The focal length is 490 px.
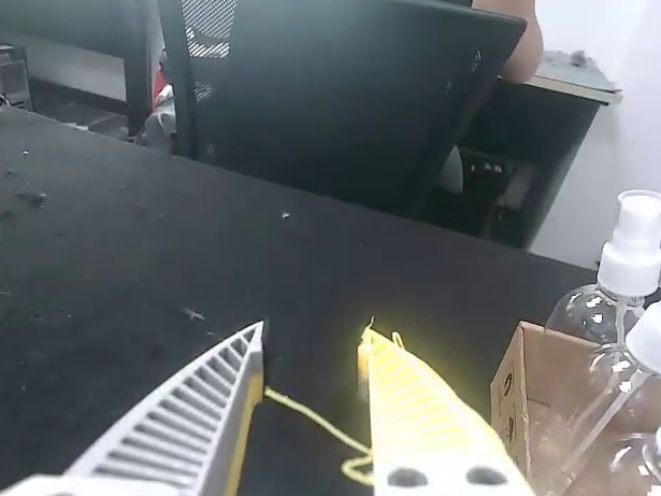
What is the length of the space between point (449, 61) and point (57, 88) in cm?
174.8

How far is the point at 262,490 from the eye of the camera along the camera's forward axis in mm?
226

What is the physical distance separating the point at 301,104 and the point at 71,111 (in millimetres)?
1435

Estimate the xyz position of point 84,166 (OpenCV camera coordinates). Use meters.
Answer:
(-0.234, -0.078, 0.460)

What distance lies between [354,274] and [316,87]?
1.395 feet

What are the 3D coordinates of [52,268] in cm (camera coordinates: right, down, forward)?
(-19.4, 1.4, 33.8)

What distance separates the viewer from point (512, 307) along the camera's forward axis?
386mm

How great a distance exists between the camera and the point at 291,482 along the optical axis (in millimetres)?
232

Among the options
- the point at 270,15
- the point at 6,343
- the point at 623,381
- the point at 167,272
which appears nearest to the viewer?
the point at 623,381

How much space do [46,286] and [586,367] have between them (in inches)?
12.63

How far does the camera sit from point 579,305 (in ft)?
0.800

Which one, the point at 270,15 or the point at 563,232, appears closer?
the point at 270,15

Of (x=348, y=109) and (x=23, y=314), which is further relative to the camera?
(x=348, y=109)

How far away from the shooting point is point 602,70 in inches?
67.19

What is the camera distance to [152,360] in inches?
11.01

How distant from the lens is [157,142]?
1.114m

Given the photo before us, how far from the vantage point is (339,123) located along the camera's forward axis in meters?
0.752

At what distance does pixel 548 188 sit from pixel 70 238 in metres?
1.577

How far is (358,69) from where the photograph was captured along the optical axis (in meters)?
0.695

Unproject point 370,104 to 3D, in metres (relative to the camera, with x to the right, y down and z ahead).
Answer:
(0.059, -0.212, 0.725)

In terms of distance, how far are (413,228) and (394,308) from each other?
4.96 inches

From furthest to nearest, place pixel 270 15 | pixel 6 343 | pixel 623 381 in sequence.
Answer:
pixel 270 15 > pixel 6 343 > pixel 623 381

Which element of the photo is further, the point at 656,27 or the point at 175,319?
the point at 656,27
